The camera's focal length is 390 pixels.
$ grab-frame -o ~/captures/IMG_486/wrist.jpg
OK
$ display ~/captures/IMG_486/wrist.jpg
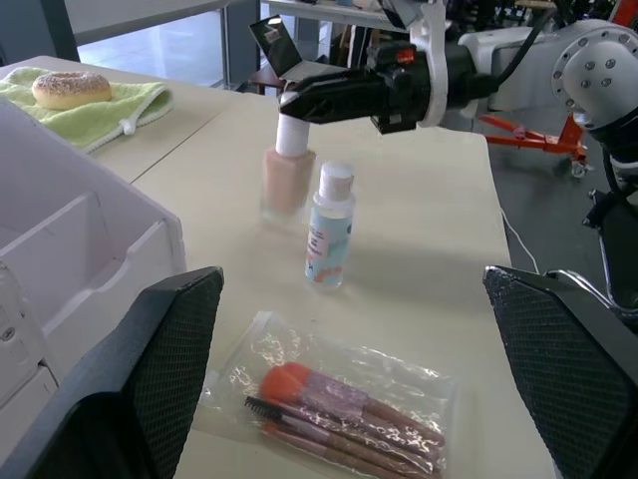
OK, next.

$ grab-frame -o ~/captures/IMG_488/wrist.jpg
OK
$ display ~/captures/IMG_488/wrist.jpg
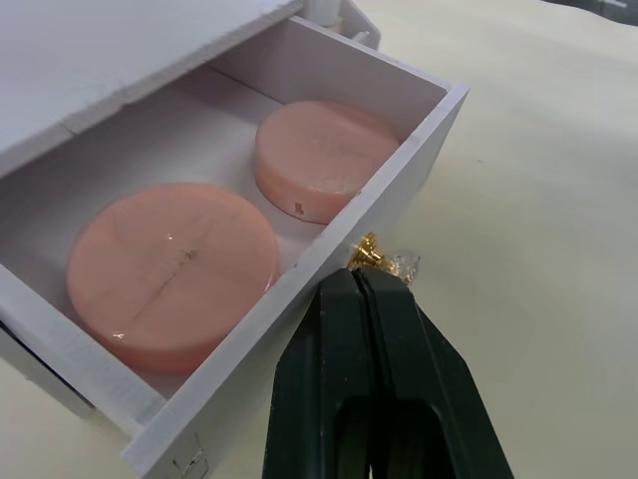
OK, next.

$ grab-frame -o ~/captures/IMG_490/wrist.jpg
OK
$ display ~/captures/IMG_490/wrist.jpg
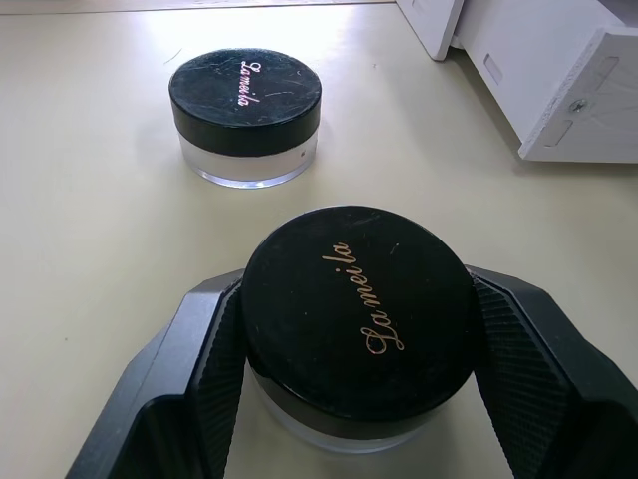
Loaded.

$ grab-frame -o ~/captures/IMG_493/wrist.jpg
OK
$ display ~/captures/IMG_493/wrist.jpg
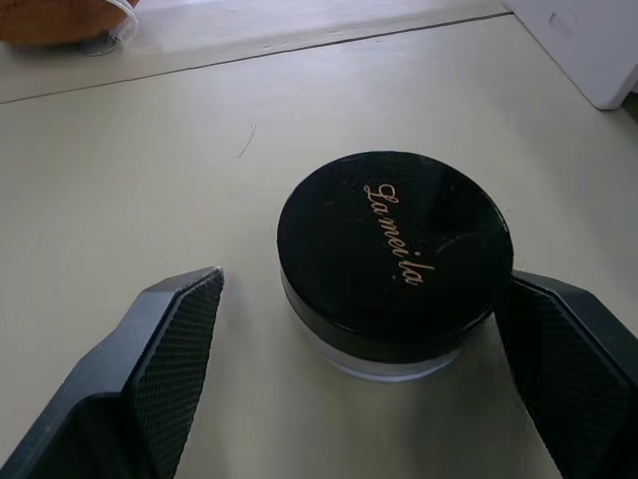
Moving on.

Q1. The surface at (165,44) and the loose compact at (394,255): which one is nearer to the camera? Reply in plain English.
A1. Between the loose compact at (394,255) and the surface at (165,44), the nearer to the camera turns out to be the loose compact at (394,255).

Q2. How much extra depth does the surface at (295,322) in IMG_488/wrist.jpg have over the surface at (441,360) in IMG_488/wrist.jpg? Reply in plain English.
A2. Taking the surface at (441,360) in IMG_488/wrist.jpg as the reference, the surface at (295,322) in IMG_488/wrist.jpg is farther away by 2.4 cm.

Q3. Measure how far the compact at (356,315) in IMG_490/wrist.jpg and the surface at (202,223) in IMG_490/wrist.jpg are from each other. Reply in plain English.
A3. Measured in 3D, the distance from the compact at (356,315) in IMG_490/wrist.jpg to the surface at (202,223) in IMG_490/wrist.jpg is 7.2 cm.

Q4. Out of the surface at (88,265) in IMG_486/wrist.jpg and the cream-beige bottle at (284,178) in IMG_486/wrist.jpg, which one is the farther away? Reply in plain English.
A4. Of the surface at (88,265) in IMG_486/wrist.jpg and the cream-beige bottle at (284,178) in IMG_486/wrist.jpg, the one sitting further away is the cream-beige bottle at (284,178) in IMG_486/wrist.jpg.

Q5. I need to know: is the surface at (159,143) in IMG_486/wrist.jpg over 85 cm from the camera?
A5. No

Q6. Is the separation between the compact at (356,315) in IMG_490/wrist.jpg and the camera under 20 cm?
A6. Yes

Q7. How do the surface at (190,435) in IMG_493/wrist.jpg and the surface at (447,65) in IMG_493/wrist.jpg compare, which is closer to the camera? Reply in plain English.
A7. Of the surface at (190,435) in IMG_493/wrist.jpg and the surface at (447,65) in IMG_493/wrist.jpg, the shallower in depth is the surface at (190,435) in IMG_493/wrist.jpg.

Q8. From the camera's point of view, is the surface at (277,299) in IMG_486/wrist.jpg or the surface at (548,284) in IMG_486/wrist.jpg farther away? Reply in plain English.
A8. Measured from the camera, the farther of the surface at (548,284) in IMG_486/wrist.jpg and the surface at (277,299) in IMG_486/wrist.jpg is the surface at (277,299) in IMG_486/wrist.jpg.

